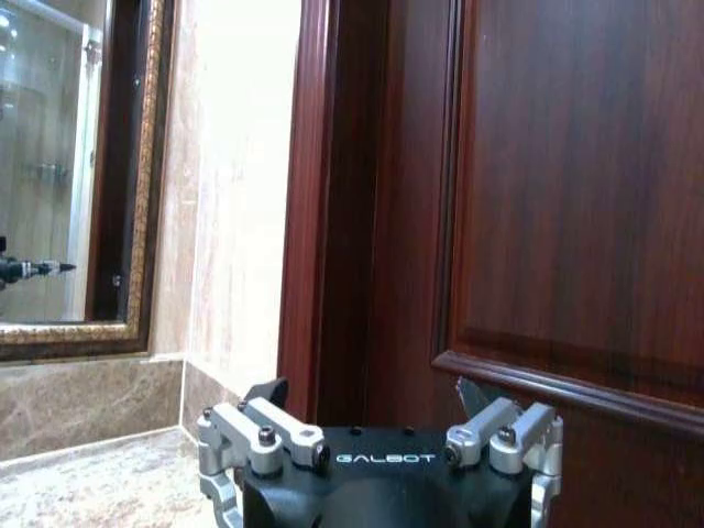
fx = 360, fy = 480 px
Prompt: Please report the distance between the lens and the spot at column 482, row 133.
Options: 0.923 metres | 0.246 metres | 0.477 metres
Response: 0.477 metres

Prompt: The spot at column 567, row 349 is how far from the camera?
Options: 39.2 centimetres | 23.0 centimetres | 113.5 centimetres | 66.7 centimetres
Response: 39.2 centimetres

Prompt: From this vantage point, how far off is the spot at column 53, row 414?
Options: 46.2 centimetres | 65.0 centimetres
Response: 65.0 centimetres

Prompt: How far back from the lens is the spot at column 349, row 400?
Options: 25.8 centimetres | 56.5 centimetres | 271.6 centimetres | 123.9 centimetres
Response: 56.5 centimetres

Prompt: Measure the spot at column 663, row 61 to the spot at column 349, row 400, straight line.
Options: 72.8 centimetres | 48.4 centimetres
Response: 48.4 centimetres

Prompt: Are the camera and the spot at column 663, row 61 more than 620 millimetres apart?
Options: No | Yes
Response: No

